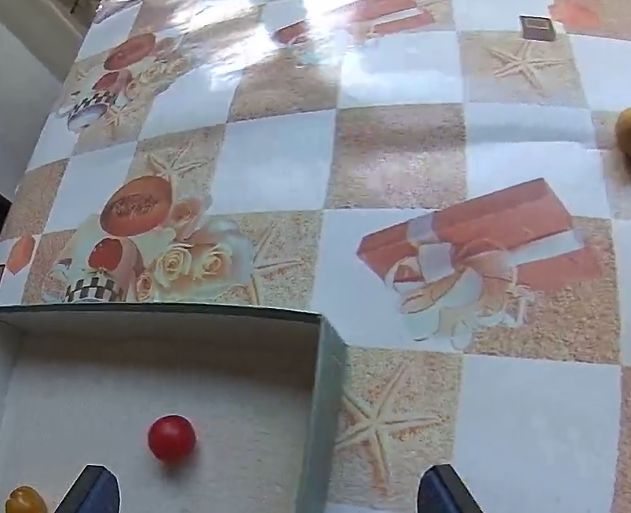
Prompt: How far away does pixel (4, 30) sit from the point where this was shot?
A. 54.4 cm B. 96.4 cm
Response: B

Prompt: What's the depth of pixel (554, 201) in this frame?
A. 19.5 cm B. 76.5 cm C. 151.6 cm D. 38.6 cm
Response: A

Prompt: At what distance from the camera does pixel (162, 200) appear?
A. 11.6 cm B. 26.4 cm C. 7.7 cm D. 17.5 cm
Response: B

Prompt: What is the distance between the camera and pixel (366, 430)?
A. 17.7 cm B. 47.7 cm C. 29.1 cm
Response: A

Prompt: Give the 3D distance separating pixel (431, 382) and pixel (341, 163).
A. 11.4 cm B. 22.9 cm C. 45.8 cm
Response: A

Prompt: At what distance from the camera does pixel (349, 478) appear?
A. 17.1 cm B. 10.0 cm
Response: A

Prompt: Tell me the distance from the camera to pixel (341, 163).
A. 64.1 cm B. 14.3 cm C. 23.6 cm D. 38.9 cm
Response: C

